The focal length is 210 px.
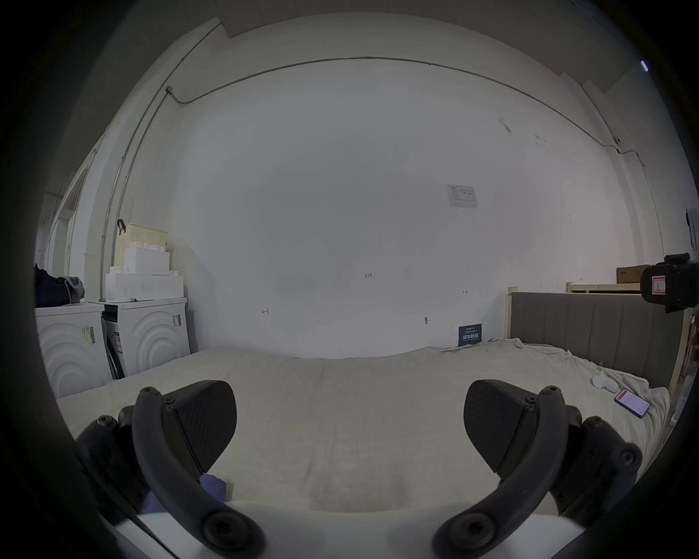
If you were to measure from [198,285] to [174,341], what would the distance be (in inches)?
17.63

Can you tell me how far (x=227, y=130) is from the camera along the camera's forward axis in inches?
49.96

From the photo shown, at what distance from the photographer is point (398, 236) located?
118.7 cm

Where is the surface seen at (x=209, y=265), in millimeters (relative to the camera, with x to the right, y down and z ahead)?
(-992, -106, 1234)

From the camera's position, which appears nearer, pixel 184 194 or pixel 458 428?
pixel 458 428

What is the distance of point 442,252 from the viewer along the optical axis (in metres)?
1.175

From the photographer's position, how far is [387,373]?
843 millimetres

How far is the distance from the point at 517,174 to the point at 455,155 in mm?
601

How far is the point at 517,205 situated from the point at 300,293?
1.687m

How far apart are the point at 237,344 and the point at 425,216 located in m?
1.473

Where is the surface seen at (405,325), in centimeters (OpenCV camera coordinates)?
(32.7, 26.9, 116.6)

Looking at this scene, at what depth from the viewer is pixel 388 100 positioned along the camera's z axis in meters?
1.214

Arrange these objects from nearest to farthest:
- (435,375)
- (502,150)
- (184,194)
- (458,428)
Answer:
(458,428)
(435,375)
(502,150)
(184,194)

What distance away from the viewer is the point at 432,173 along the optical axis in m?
1.187

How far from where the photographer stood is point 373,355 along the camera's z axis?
1.162 meters

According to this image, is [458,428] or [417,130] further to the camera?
[417,130]

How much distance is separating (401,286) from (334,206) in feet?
2.059

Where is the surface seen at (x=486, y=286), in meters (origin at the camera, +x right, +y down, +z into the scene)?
(0.890, 0.039, 1.155)

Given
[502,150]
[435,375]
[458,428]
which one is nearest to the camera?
[458,428]

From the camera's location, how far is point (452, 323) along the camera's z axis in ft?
3.794

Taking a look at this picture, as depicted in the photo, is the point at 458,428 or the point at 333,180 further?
the point at 333,180

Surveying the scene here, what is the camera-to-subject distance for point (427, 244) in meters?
1.180

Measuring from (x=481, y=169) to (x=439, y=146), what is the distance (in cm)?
35.6
